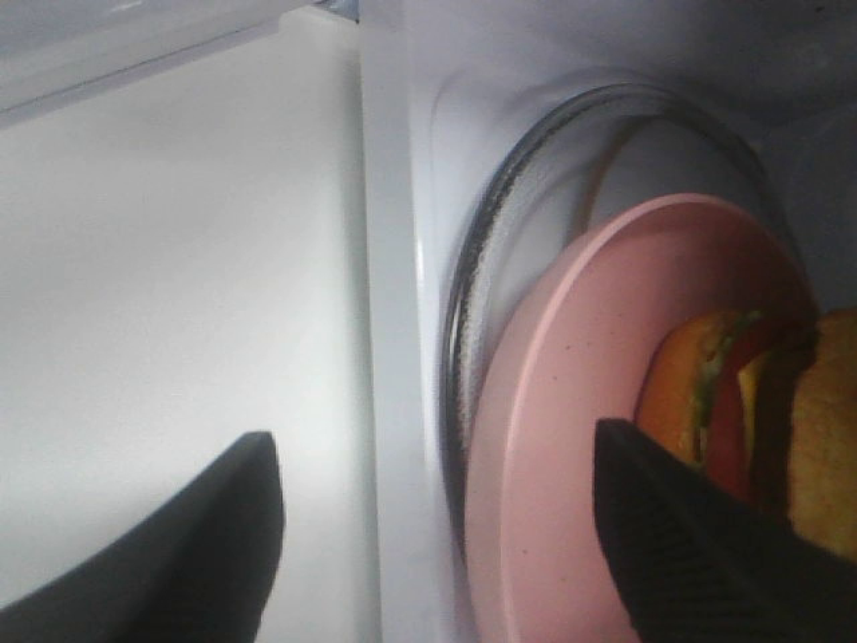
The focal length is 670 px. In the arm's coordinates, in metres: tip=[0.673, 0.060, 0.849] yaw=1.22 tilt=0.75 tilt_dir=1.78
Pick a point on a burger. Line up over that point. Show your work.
Burger: at (747, 395)
Where the gripper would land: (202, 401)
Gap right in the picture ~ 0.138 m
Gap up in the picture ~ 0.001 m
Picture right, in the arm's axes = (cos(yaw), sin(yaw)) = (cos(1.22), sin(1.22)) = (0.344, 0.939)
Picture up, in the arm's axes = (-sin(yaw), cos(yaw)) = (-0.939, 0.344)
Move = gap right * picture right + gap up * picture up = 0.138 * (0.344, 0.939) + 0.001 * (-0.939, 0.344) = (0.047, 0.130) m
Target = tip + move = (0.673, 0.060) + (0.047, 0.130) = (0.720, 0.190) m
Length of the move = sqrt(0.047**2 + 0.130**2) = 0.138 m
Lined up before the move (within 0.02 m)? 0.138 >= 0.02, so no
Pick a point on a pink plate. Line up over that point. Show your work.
Pink plate: at (683, 255)
Where the gripper would land: (202, 401)
Gap right in the picture ~ 0.167 m
Gap up in the picture ~ 0.049 m
Picture right, in the arm's axes = (cos(yaw), sin(yaw)) = (cos(1.22), sin(1.22)) = (0.344, 0.939)
Picture up, in the arm's axes = (-sin(yaw), cos(yaw)) = (-0.939, 0.344)
Move = gap right * picture right + gap up * picture up = 0.167 * (0.344, 0.939) + 0.049 * (-0.939, 0.344) = (0.011, 0.174) m
Target = tip + move = (0.673, 0.060) + (0.011, 0.174) = (0.684, 0.234) m
Length of the move = sqrt(0.011**2 + 0.174**2) = 0.174 m
Lined up before the move (within 0.02 m)? 0.174 >= 0.02, so no
